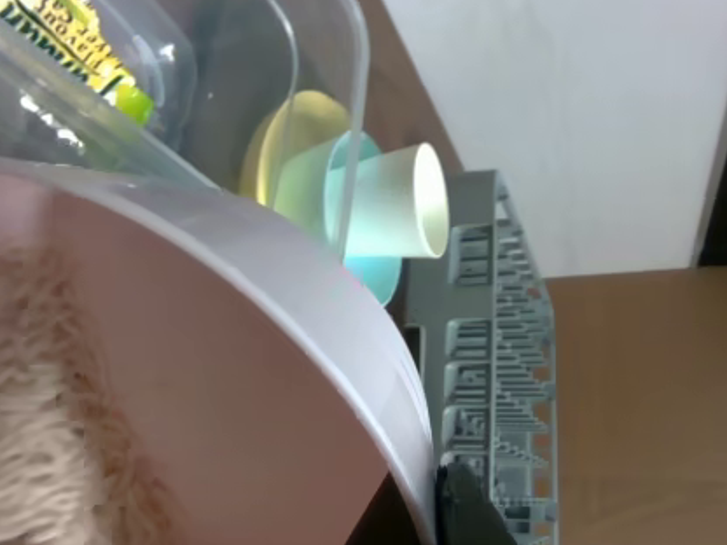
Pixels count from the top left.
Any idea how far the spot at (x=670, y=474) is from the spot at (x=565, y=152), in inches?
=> 24.6 in.
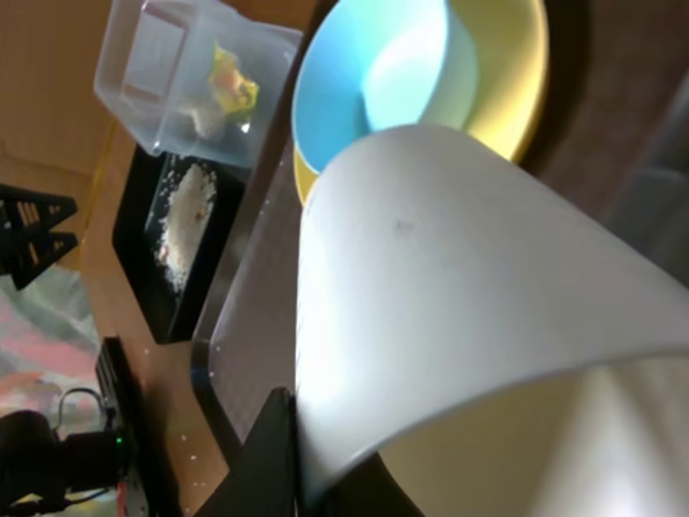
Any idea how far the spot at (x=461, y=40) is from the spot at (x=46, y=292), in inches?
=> 40.5 in.
